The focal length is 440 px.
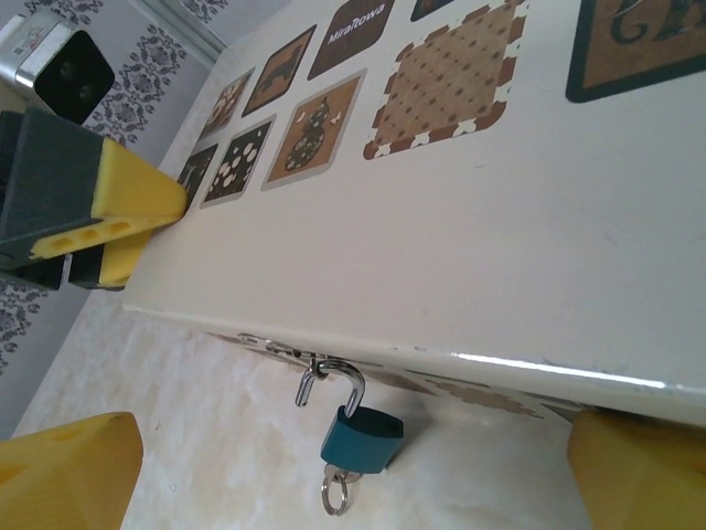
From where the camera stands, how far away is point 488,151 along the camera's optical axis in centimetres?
8.5

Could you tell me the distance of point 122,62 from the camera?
688 millimetres

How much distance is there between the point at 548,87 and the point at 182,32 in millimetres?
817

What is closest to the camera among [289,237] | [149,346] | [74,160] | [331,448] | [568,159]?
[568,159]

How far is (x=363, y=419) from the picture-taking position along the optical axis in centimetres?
15.5

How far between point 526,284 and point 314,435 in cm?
15.5

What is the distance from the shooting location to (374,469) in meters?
0.153

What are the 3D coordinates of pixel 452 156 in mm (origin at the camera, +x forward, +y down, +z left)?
(92, -24, -21)

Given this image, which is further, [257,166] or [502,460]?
[257,166]

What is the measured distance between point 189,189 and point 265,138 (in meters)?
0.060

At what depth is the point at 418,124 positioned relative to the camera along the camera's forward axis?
0.342 feet

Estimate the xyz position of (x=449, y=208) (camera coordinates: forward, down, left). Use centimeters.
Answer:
(8.6, -1.2, -1.9)

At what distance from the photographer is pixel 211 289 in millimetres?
143

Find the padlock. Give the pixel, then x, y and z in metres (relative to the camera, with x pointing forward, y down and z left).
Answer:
[363, 438], at (0.147, 0.057, -0.003)

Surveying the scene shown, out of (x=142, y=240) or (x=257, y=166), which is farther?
(x=142, y=240)

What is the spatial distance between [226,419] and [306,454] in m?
0.075

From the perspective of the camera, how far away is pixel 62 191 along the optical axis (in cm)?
16.7

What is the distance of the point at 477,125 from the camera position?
9.1 cm

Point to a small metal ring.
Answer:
(333, 493)
